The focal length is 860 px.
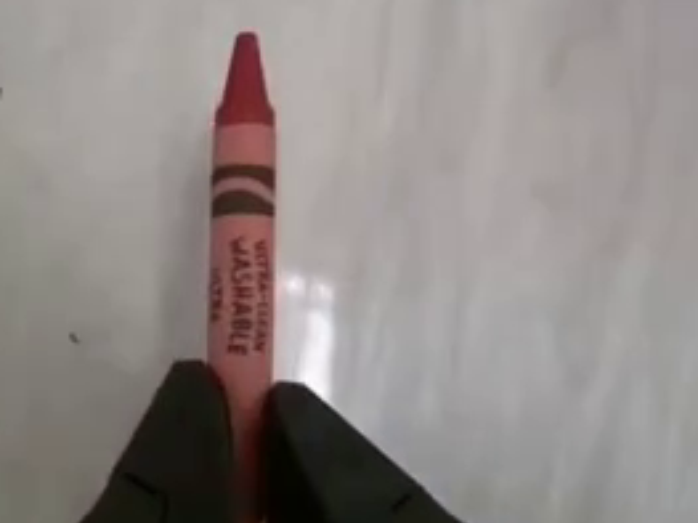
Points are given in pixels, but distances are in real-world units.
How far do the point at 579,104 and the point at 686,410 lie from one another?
5.1 centimetres

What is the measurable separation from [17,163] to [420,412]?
0.069 meters

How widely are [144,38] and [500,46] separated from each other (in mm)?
59

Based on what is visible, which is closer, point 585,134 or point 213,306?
point 213,306

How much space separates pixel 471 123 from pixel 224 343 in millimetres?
62

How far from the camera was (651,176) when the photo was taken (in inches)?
6.02

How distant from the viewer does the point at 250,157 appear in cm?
10.8

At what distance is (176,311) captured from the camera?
0.121 m

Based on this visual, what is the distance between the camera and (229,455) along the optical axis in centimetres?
8.0

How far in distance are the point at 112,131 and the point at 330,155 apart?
0.034 m

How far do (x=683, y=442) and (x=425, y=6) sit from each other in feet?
0.258

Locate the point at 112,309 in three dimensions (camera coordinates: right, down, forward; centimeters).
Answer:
(-3.4, 0.7, 11.8)

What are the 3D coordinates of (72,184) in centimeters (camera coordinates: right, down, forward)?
(-4.0, -1.1, 12.1)

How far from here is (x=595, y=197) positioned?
149 millimetres

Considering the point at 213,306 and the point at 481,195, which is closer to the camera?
the point at 213,306

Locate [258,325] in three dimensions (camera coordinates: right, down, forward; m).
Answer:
(-0.011, 0.008, 0.104)

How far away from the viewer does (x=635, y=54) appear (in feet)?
0.518

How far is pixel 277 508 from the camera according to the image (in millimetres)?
87

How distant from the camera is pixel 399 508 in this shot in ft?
0.239

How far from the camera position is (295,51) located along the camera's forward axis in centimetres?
13.8
